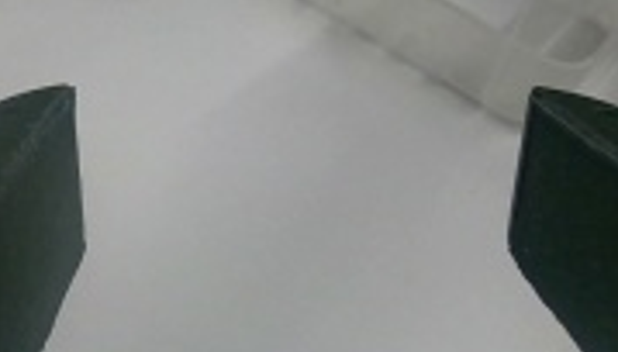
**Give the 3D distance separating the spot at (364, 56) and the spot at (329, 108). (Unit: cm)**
Around 5.0 centimetres

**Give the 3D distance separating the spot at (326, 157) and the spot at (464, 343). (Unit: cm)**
Around 11.0 centimetres

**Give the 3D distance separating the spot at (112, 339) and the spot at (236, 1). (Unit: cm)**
Around 22.7 centimetres

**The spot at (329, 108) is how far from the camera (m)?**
Around 0.389 metres

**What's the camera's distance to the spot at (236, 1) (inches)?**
Around 17.2 inches

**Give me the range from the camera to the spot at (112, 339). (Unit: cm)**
Around 28.4 centimetres

